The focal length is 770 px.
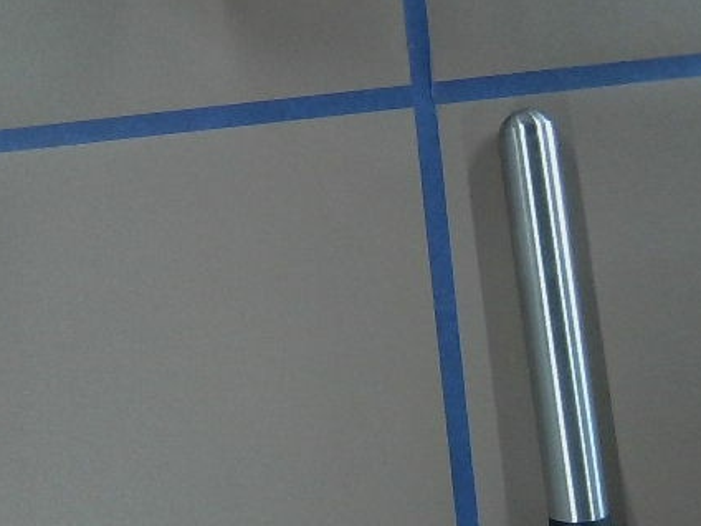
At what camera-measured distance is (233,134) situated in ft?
1.115

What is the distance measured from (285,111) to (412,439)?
0.155m

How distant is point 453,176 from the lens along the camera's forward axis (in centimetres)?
34.2

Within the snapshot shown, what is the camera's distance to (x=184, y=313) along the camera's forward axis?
33.7cm

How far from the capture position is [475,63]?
34.4 centimetres

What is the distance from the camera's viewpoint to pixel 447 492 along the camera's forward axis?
0.338 meters

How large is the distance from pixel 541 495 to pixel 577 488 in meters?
0.022

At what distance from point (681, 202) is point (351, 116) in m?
0.150

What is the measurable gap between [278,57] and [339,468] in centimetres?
18.3

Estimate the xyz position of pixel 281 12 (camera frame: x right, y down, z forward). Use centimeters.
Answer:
(-3.0, -10.8, 34.2)

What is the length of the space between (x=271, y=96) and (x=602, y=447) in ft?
0.699

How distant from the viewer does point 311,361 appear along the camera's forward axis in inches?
13.31

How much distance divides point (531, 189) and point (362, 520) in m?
0.162

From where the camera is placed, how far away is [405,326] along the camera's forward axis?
0.340 metres

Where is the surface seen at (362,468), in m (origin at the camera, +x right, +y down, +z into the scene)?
(0.006, 0.092, 0.337)

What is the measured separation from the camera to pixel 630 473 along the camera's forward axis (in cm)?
34.1

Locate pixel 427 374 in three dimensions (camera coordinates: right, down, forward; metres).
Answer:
(0.034, 0.050, 0.340)

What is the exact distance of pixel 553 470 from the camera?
0.325 meters
